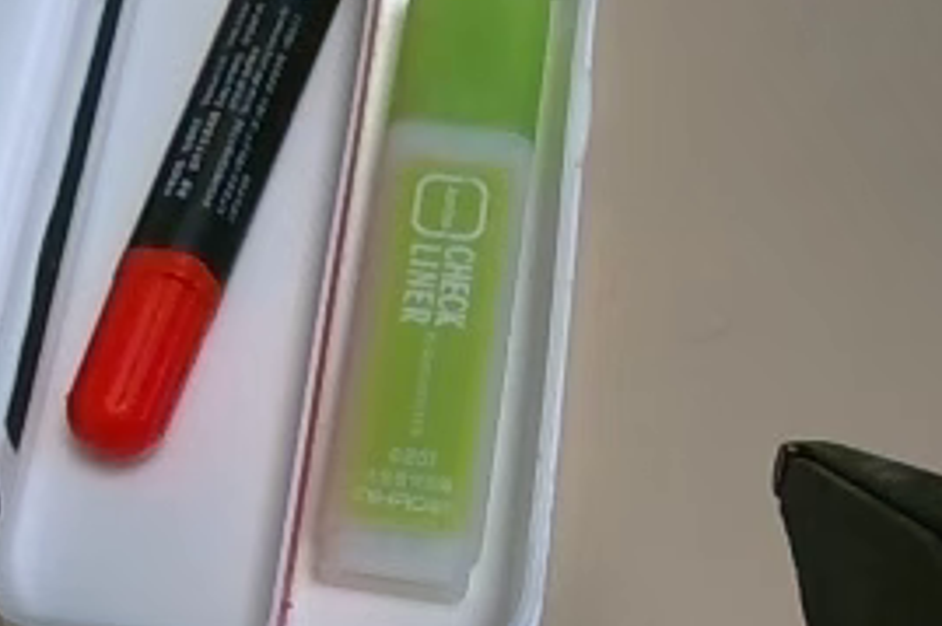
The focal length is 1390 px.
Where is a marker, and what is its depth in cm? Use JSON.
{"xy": [187, 239], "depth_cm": 22.1}
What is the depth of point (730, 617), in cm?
20.9
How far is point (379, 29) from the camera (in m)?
0.248
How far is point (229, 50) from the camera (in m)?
0.234
